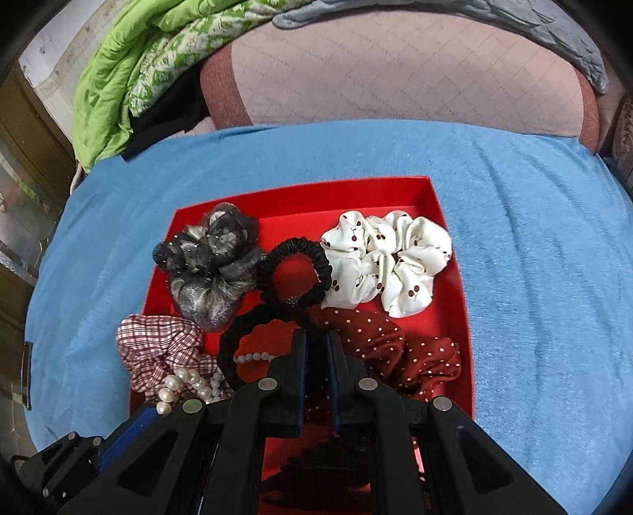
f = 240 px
What depth would a depth sensor at the camera report for the spot at [360, 182]? Tell me briefly.
I'd say 17.8 centimetres.
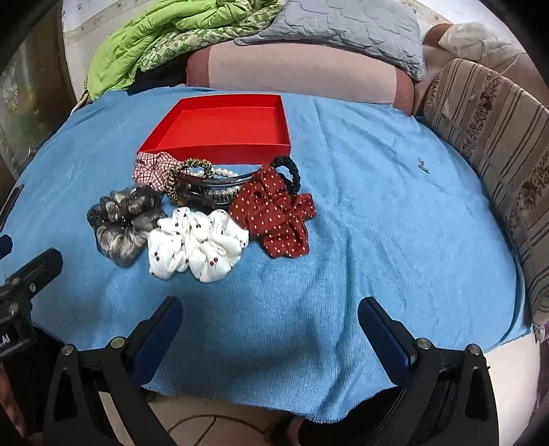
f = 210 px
What depth would a depth sensor at the camera report for the spot at [191, 190]? Tell me briefly.
I'd say 21.3 centimetres.
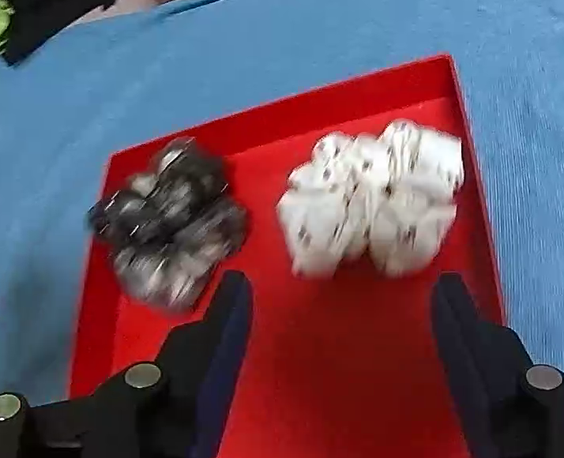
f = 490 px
What depth would a depth sensor at the camera report for the spot at [215, 65]? Tell me briefly.
I'd say 38.2 centimetres.
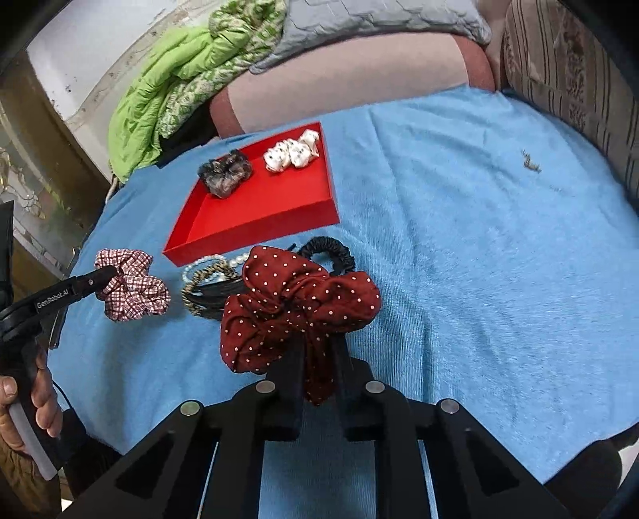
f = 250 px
What depth would a depth sensor at the camera report for the spot at [289, 351]? Tell me briefly.
I'd say 10.0 centimetres.
